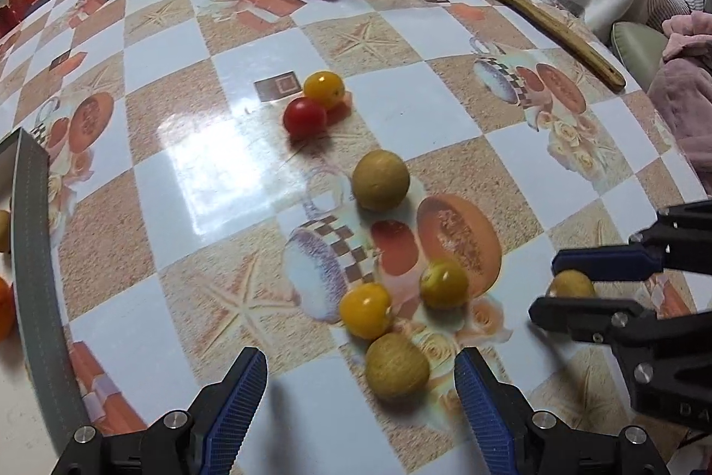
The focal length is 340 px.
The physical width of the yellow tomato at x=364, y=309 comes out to 2 centimetres.
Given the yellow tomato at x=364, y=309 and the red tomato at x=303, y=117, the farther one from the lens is the red tomato.
